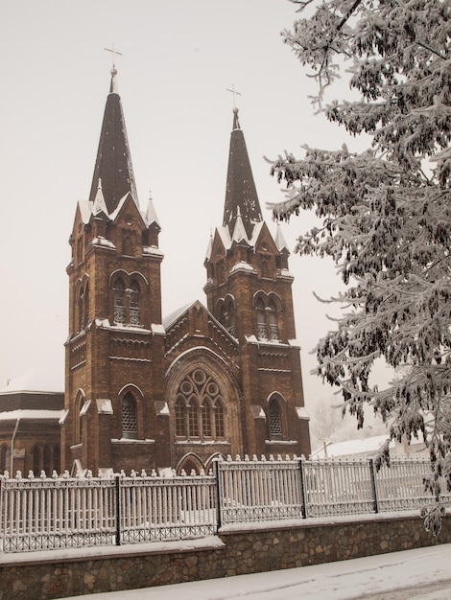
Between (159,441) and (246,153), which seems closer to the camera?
(159,441)

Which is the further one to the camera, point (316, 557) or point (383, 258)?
point (316, 557)

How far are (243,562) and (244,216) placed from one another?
27.6 meters

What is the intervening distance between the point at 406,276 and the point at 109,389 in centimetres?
2453

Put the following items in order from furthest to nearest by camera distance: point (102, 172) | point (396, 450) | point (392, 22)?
point (396, 450), point (102, 172), point (392, 22)

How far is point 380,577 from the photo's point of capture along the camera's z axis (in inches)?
462

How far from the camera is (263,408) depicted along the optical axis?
34.5 meters

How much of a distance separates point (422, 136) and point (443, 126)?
1.15 ft

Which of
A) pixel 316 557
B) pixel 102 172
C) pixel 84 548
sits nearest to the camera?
pixel 84 548

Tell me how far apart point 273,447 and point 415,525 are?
18218mm

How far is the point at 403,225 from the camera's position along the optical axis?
23.4ft

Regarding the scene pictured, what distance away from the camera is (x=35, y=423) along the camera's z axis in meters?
35.2

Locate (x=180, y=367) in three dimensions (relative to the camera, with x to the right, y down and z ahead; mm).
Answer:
(-2209, 3349, 33031)

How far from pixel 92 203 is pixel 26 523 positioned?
2480cm

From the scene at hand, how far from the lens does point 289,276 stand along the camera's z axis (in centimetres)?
3791

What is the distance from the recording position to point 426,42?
292 inches

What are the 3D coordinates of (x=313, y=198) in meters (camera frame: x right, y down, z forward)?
(1.05, -1.21, 8.00)

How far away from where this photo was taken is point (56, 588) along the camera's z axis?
1123cm

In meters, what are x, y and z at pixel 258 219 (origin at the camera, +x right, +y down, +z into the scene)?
(1.95, -4.77, 39.22)

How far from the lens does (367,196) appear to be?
7191 mm

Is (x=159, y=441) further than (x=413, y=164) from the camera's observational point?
Yes

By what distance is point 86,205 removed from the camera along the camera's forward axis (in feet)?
114

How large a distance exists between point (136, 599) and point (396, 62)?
8822mm
